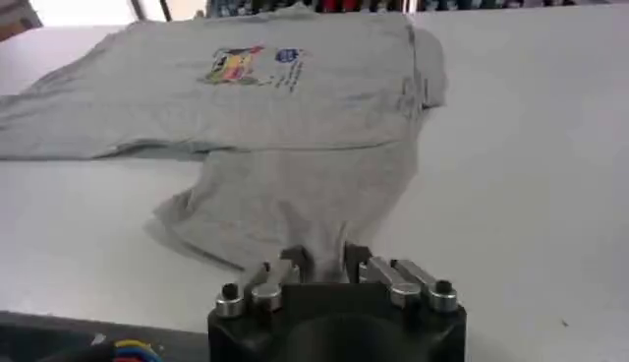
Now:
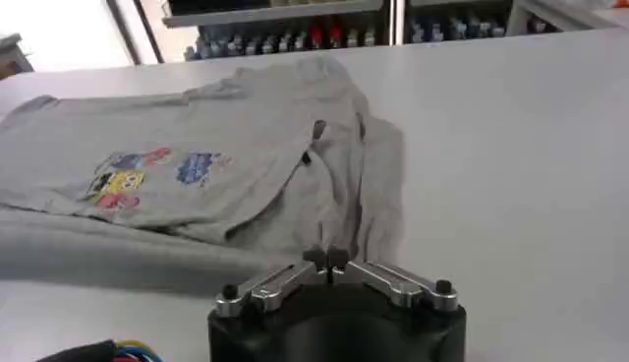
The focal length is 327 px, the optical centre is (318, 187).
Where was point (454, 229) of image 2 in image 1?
[459, 180]
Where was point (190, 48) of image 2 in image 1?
[199, 11]
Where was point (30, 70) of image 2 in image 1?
[40, 27]
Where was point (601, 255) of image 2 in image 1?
[590, 205]
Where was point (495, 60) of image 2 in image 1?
[509, 30]
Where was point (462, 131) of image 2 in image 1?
[471, 95]
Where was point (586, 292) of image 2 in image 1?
[572, 235]
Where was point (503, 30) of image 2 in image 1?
[520, 3]
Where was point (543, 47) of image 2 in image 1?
[557, 18]
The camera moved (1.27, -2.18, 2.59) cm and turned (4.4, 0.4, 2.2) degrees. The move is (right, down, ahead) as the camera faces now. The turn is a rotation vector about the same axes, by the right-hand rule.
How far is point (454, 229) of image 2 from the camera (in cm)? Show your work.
Match in image 1: (459, 180)
Lens distortion: small
Without the rotation = (459, 180) rotated by (-4.4, -0.4, -2.2) degrees = (457, 200)
Parallax in y = 200 - 229 = -29 px
Pixels from centre = 200 - 187 = 13 px
Depth = (focal length × move down - pixels from centre × move ahead) / parallax = (327 × (-2.18) - 13 × 2.59) / (-29) = (-712.86 - 33.67) / (-29) = -746.53 / (-29) = 25.7 cm
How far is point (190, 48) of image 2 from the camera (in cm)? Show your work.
Match in image 1: (199, 11)
Lens distortion: small
Without the rotation = (199, 11) rotated by (-4.4, -0.4, -2.2) degrees = (195, 46)
Parallax in x = 195 - 190 = 5 px, too small to triangulate
Depth by eye ≈ 146.4 cm
